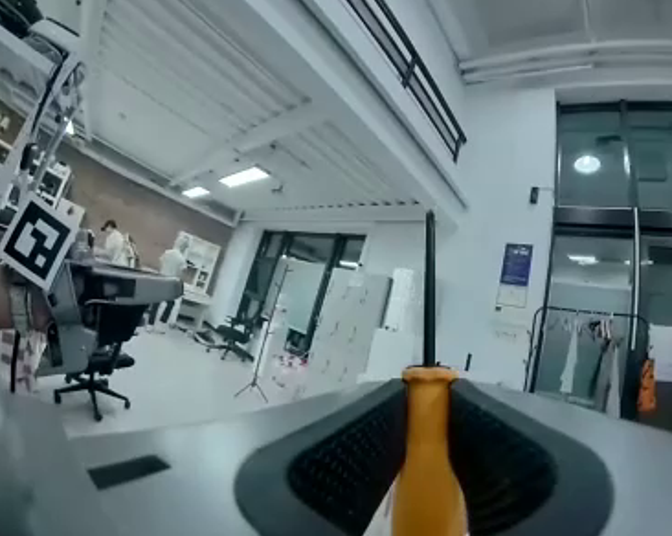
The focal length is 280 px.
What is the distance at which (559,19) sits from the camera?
6.951ft

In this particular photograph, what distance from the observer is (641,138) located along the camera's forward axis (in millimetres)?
1767

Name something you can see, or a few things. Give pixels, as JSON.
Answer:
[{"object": "orange handle", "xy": [426, 494]}, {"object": "thin dark shaft", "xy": [428, 287]}]

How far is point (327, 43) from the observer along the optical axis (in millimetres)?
1464

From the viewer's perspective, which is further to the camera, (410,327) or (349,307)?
(349,307)

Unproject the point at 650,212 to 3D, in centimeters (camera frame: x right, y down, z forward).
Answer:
(310.9, -54.8, 157.5)

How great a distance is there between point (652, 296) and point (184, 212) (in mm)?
7812

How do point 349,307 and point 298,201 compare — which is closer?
point 349,307

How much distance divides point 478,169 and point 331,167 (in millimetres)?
1817

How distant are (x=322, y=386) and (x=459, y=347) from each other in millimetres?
1635

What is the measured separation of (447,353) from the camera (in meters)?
2.655

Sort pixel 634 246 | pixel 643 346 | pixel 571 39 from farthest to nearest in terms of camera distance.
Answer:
pixel 571 39 > pixel 634 246 > pixel 643 346

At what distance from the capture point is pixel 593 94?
2157 millimetres

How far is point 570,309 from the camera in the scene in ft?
6.504

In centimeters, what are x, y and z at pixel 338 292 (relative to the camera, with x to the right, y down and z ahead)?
(2.8, 29.7, 340.5)

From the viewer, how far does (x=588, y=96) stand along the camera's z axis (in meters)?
2.232

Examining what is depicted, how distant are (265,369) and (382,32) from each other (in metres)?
4.222

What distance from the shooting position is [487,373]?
2.312 metres
